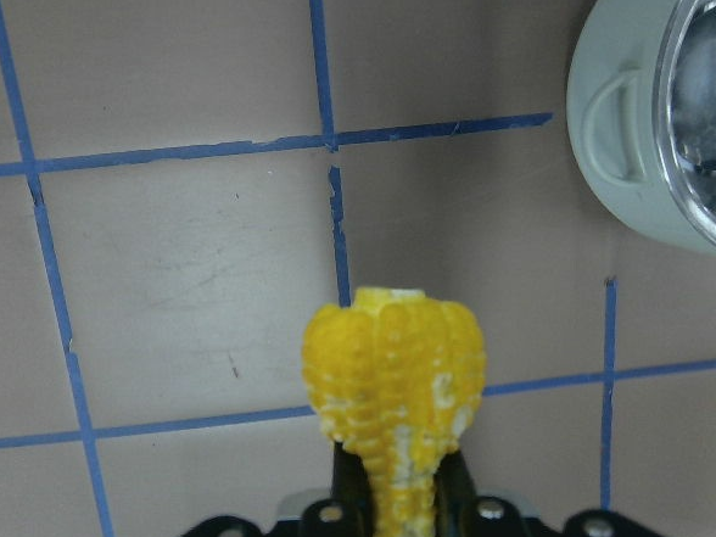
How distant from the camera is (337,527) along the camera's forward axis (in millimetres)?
115

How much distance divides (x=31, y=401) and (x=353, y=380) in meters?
0.451

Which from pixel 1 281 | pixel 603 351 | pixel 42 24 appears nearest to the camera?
pixel 42 24

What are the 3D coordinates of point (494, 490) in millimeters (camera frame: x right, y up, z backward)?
(128, -208, -533)

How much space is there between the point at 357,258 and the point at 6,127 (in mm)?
291

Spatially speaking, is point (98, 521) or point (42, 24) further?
point (98, 521)

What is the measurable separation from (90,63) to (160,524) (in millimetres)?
403

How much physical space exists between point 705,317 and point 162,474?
1.659 feet

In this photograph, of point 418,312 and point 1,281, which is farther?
point 1,281

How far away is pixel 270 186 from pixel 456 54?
0.585 feet

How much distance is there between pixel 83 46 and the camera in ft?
1.368

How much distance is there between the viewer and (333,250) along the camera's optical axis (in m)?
0.467

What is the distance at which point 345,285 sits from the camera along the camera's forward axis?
1.559 feet

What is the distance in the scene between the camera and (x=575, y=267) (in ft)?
1.589

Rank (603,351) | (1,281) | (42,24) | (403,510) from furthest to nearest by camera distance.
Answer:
(603,351) > (1,281) > (42,24) > (403,510)

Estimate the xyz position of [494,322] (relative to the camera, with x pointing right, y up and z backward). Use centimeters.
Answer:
(11.9, -4.7, -49.2)

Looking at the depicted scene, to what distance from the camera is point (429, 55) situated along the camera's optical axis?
0.435 meters

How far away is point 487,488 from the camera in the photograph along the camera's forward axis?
0.531 m

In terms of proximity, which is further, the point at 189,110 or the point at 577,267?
the point at 577,267

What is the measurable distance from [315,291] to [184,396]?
0.148 meters

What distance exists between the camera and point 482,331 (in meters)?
0.494

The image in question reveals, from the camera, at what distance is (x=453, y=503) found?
0.124 meters

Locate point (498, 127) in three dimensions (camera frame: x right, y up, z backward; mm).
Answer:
(113, 113, -451)
